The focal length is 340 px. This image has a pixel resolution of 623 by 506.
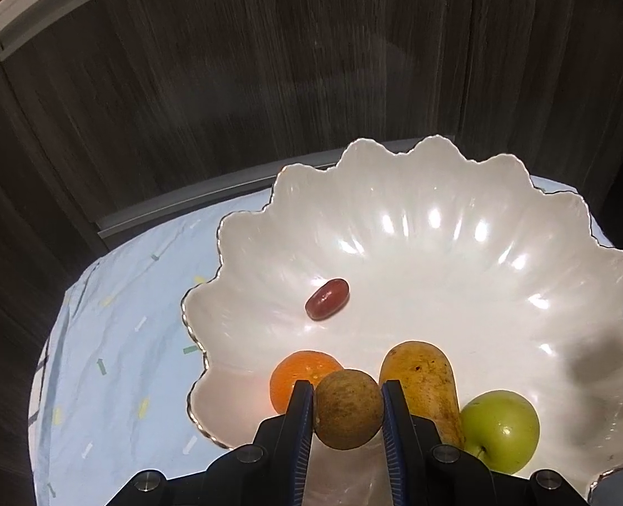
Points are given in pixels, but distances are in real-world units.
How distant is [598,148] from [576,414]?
640 mm

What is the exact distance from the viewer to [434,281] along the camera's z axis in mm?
242

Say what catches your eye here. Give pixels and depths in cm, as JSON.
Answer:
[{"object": "scalloped white ceramic bowl", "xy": [423, 238], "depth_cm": 26.1}]

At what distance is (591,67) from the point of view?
0.364 metres

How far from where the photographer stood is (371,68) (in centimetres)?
38.5

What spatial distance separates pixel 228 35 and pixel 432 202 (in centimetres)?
29.3

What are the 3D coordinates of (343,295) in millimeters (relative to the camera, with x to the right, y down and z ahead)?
(21, 28, 229)

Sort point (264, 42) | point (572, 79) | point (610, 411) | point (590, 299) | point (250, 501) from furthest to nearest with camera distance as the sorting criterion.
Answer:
point (572, 79), point (264, 42), point (590, 299), point (610, 411), point (250, 501)

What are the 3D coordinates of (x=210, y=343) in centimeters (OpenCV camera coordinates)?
(-5.6, 4.8, 17.8)

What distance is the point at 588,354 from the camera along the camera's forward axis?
0.162 metres

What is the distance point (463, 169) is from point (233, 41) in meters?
0.288

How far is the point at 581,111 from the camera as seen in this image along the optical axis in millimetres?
435

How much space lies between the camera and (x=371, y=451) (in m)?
0.161

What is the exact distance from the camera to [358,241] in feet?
0.858

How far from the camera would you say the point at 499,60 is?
376mm

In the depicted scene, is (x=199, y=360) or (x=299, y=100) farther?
(x=299, y=100)

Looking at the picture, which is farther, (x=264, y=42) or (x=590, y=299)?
(x=264, y=42)

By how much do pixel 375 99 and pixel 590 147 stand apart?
47.1cm
